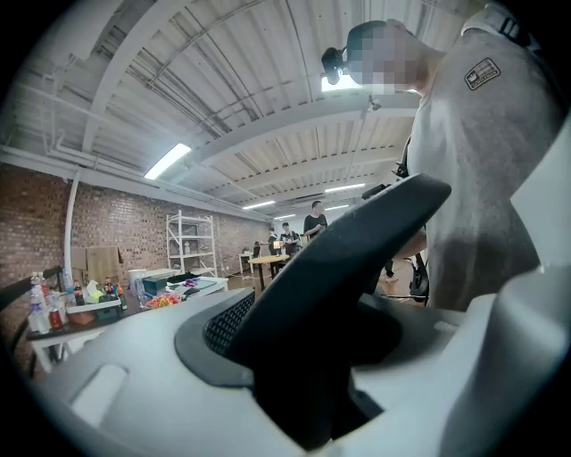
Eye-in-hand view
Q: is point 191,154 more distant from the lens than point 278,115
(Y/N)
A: Y
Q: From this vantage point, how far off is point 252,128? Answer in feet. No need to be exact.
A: 6 feet
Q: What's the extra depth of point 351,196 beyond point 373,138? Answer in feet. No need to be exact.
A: 7 feet
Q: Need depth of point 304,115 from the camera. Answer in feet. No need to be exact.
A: 5 feet
